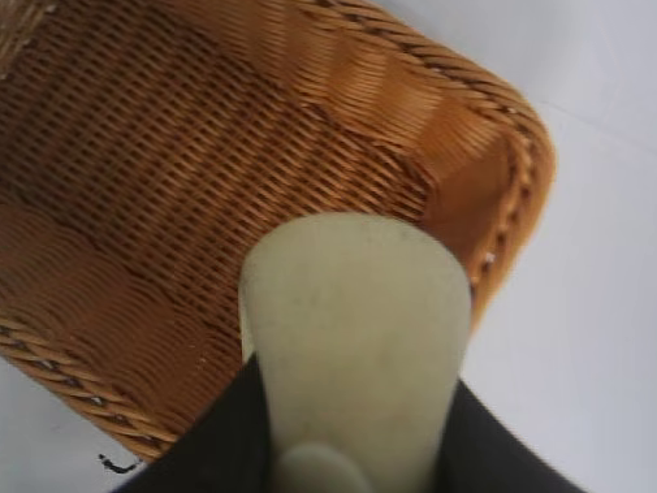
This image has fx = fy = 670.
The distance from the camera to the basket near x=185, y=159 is 32.1 cm.
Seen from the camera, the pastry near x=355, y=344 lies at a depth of 8.2 cm.
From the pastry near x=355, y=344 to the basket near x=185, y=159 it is 25.5 cm.
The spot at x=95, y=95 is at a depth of 32.2 cm.
